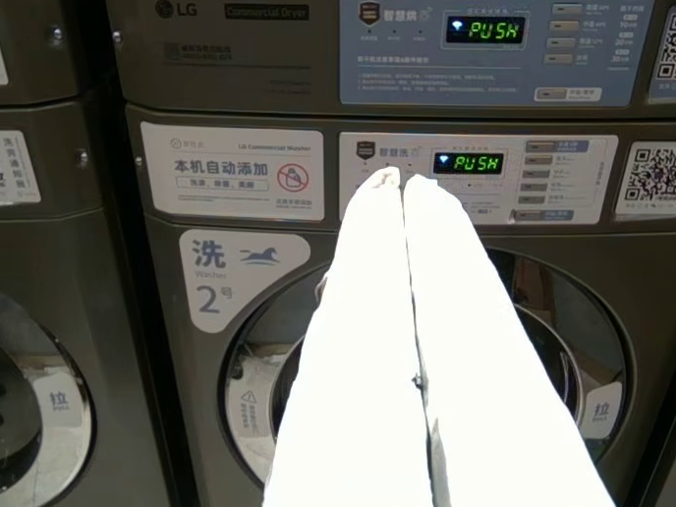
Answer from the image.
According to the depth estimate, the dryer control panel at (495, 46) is 58.2 cm from the camera.
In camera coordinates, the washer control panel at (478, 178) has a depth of 66.2 cm.
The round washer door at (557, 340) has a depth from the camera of 80.0 cm.
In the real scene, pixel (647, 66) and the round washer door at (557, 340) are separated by 34.7 cm, point to point.
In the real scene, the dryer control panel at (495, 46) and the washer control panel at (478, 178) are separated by 13.6 cm, point to point.
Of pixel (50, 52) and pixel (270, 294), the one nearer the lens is pixel (50, 52).
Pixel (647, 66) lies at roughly 59.6 cm from the camera.
